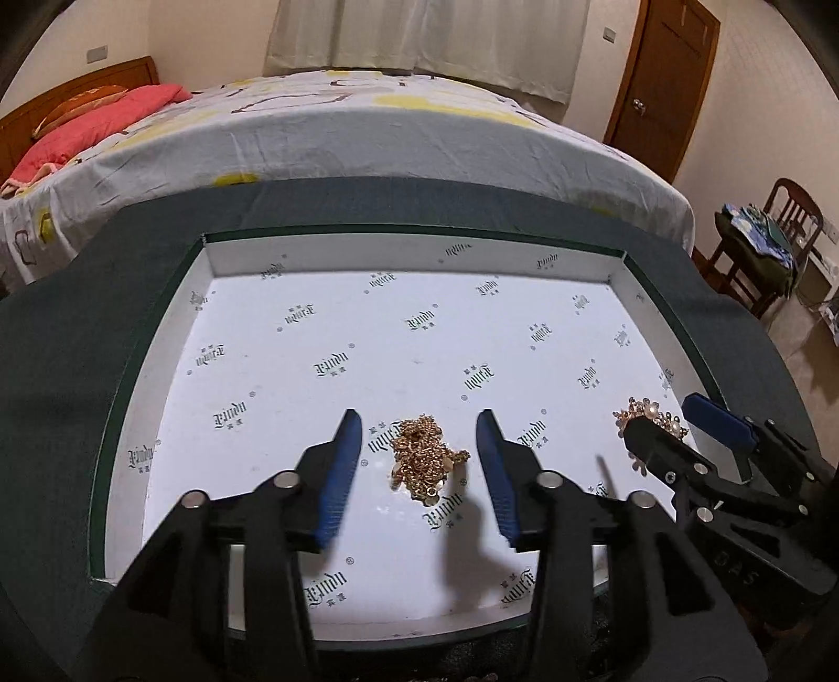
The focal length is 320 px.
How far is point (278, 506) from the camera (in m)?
0.067
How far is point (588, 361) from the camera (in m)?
0.187
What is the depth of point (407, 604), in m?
0.093
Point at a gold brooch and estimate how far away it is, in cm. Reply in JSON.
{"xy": [423, 465], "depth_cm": 12.9}
